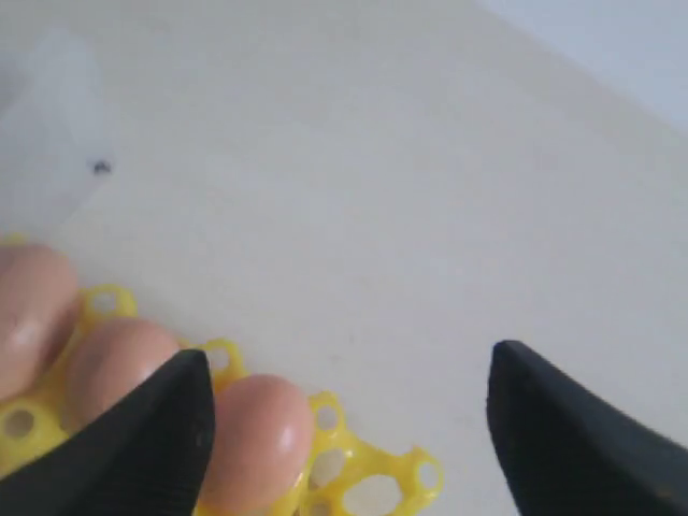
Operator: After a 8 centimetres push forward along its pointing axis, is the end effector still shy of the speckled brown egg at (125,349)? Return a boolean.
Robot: False
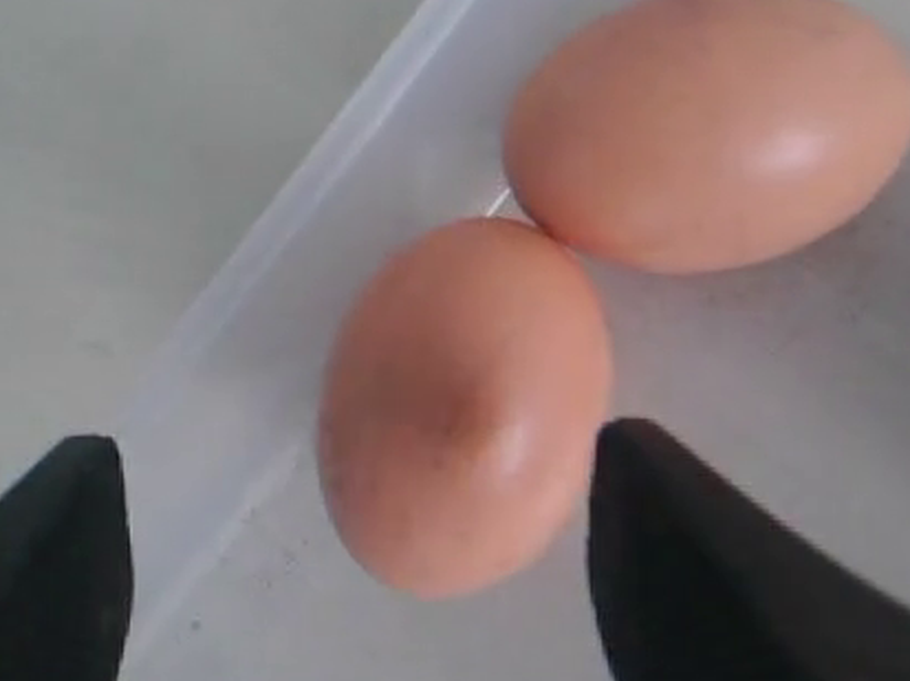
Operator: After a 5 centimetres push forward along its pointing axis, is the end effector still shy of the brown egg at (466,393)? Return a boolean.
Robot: False
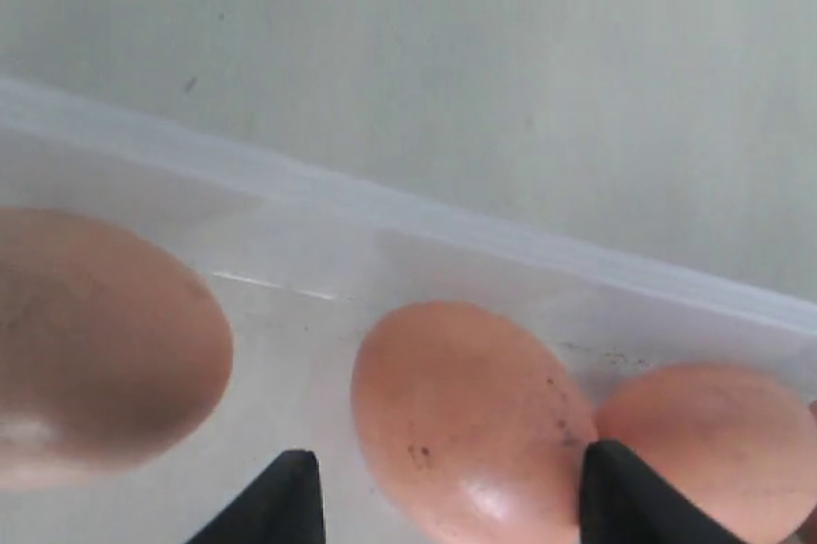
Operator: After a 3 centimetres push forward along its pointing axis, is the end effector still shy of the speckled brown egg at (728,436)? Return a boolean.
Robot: False
